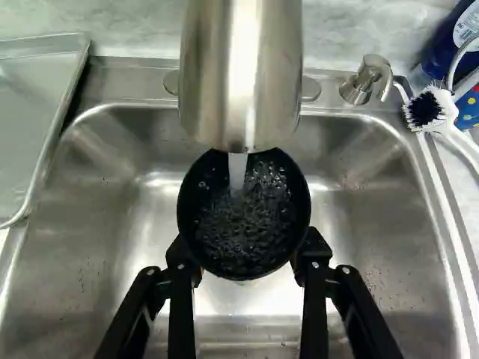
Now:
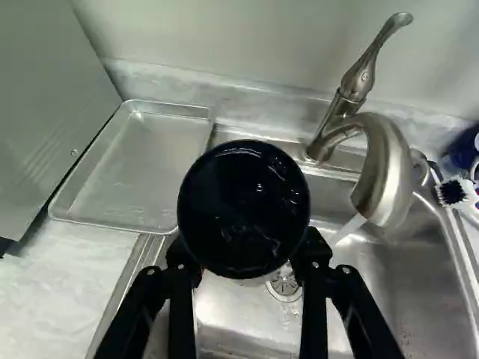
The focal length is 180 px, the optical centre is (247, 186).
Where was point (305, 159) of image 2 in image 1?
hidden
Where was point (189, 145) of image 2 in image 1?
[57, 93]
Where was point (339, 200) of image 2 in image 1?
[288, 144]
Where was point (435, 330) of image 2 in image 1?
[402, 281]
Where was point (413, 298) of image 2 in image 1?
[377, 246]
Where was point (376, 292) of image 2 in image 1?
[338, 243]
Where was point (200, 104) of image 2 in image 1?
[66, 29]
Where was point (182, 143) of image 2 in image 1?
[47, 93]
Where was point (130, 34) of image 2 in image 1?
out of view
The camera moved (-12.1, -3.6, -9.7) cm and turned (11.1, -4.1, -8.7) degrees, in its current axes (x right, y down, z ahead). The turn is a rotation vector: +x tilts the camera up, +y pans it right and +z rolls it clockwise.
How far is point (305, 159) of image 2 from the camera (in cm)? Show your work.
Same point in image 1: hidden, so can't triangulate
Depth ~ 40.5 cm
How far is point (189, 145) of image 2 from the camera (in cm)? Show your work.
Same point in image 1: (57, 93)
Lens distortion: too large to triangulate
Depth ~ 41.4 cm
